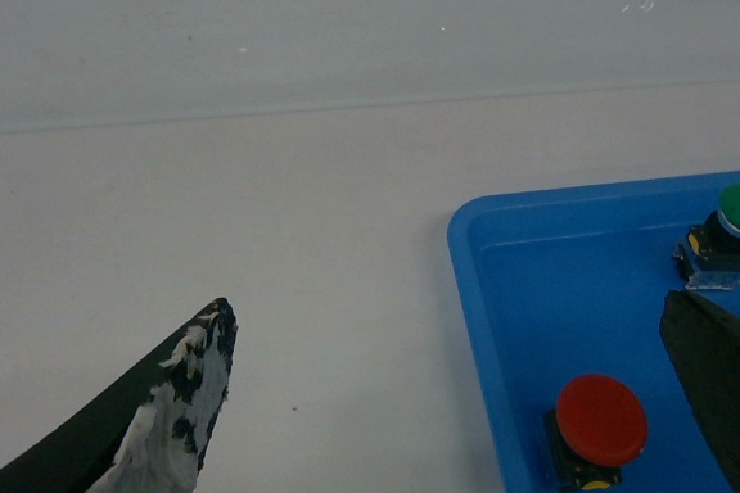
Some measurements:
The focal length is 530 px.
Operator: The red button: how far above or below the gripper axis, as the wrist camera sees it? Roughly is fine.
Robot: 12cm down
Operator: How far does the hand have to reach forward to get level with the red button? Roughly is fine.
Robot: 7cm
Operator: I'm aiming for the red button: left or right from here?
Robot: right
